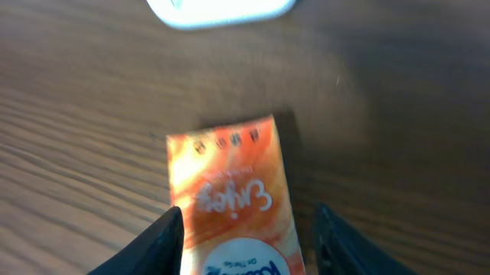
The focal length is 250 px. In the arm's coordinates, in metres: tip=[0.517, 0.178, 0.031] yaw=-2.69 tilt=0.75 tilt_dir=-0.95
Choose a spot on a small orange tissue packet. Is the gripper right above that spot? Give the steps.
Small orange tissue packet: pixel (229, 190)
Going straight down, the gripper lands at: (242, 227)
Offset right in the picture ≈ -0.005 m
Offset up in the picture ≈ 0.015 m
Picture right, in the arm's axes = (cos(yaw), sin(yaw)) = (cos(-2.69), sin(-2.69)) = (-0.900, -0.436)
Picture up, in the arm's axes = (-sin(yaw), cos(yaw)) = (0.436, -0.900)
Move = offset right * picture right + offset up * picture up = -0.005 * (-0.900, -0.436) + 0.015 * (0.436, -0.900) = (0.011, -0.011) m
Goal = tip + move = (0.517, 0.178) + (0.011, -0.011) = (0.528, 0.167) m
Distance to move = sqrt(0.011^2 + (-0.011)^2) = 0.016 m
Lined up (within 0.02 m)? 0.016 < 0.02, so yes
